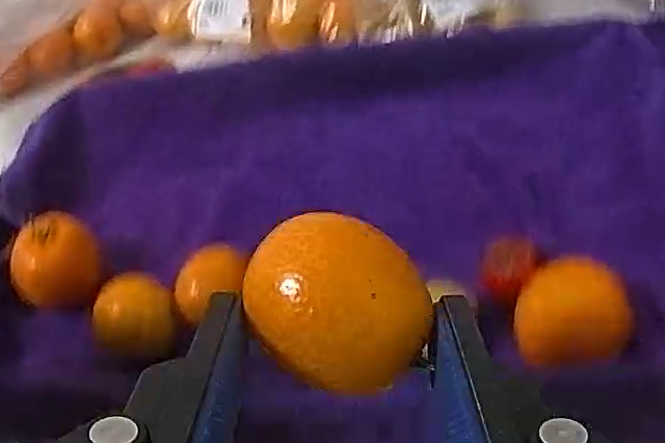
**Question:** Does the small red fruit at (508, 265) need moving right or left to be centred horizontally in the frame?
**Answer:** left

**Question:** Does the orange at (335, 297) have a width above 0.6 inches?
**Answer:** yes

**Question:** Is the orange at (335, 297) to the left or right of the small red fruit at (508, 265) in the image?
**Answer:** left

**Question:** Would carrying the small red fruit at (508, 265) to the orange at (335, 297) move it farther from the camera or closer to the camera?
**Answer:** closer

